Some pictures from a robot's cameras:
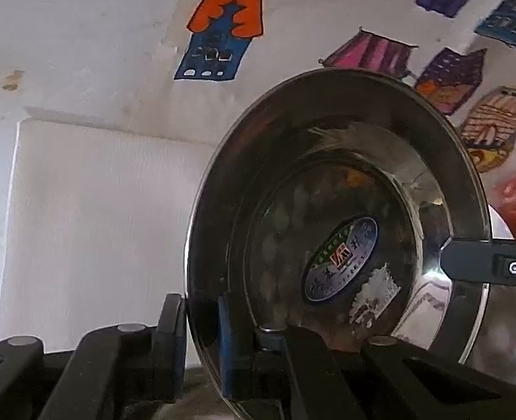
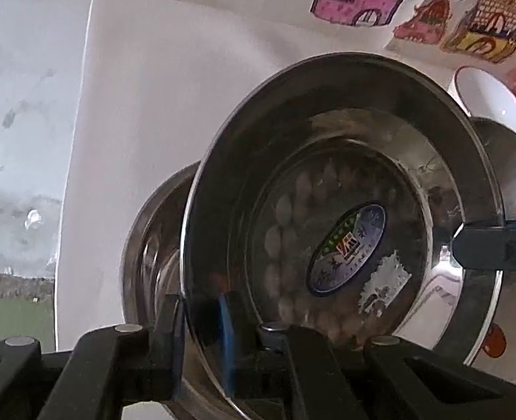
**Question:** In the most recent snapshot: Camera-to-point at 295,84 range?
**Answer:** 17.9 cm.

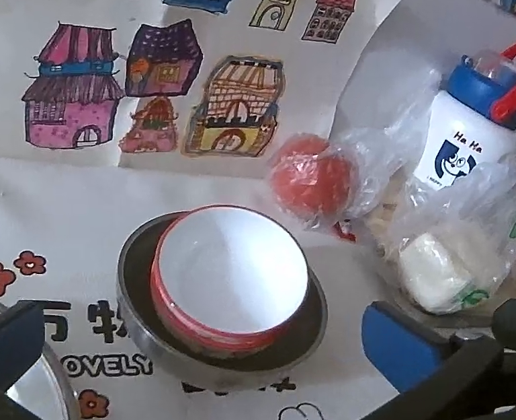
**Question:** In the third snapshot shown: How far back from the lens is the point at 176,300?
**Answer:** 25.9 cm.

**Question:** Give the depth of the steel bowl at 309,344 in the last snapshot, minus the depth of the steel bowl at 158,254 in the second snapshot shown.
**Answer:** 6.0 cm.

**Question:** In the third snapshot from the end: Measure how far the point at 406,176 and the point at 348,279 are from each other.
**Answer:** 5.4 cm.

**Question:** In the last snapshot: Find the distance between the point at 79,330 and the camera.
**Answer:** 28.0 cm.

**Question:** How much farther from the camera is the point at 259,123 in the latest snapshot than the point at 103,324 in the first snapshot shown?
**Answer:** 19.1 cm.

